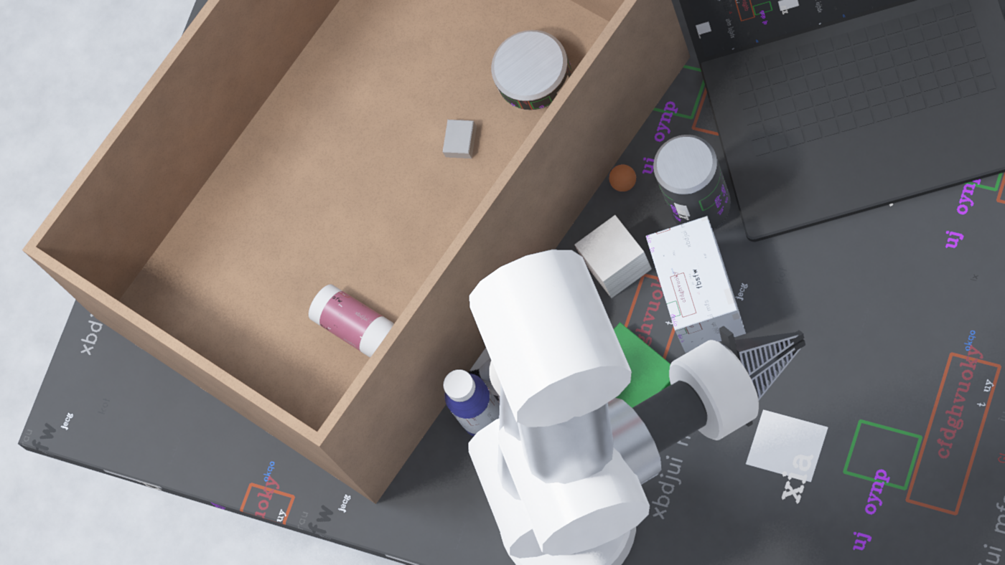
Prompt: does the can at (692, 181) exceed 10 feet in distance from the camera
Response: No.

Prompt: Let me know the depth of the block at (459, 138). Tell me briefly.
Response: About 9.3 feet from the camera.

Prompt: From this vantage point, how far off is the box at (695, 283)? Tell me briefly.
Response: The camera is 8.7 feet from the box at (695, 283).

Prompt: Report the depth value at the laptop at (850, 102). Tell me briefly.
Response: Around 9.0 feet.

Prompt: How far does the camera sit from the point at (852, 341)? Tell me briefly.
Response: About 8.8 feet.

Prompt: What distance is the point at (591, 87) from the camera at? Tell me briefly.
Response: Maybe 8.6 feet.

